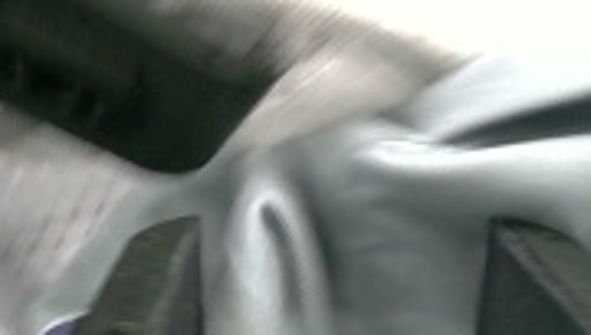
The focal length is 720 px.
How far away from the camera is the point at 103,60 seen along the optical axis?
0.287 ft

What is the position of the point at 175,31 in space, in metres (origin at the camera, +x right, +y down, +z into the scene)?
(-0.015, -0.016, 0.088)

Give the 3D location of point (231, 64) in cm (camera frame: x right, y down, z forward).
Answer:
(-0.8, -1.3, 9.3)

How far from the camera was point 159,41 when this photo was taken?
0.088m

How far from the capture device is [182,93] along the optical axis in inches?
3.61

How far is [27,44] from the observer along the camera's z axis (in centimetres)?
8.4

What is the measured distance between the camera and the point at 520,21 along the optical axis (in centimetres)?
25.2

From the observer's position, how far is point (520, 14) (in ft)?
0.835

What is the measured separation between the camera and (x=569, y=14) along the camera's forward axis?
255mm

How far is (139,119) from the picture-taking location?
93mm

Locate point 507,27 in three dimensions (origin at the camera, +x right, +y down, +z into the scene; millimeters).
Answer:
(72, -47, 249)

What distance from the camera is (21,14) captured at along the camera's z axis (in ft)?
0.272
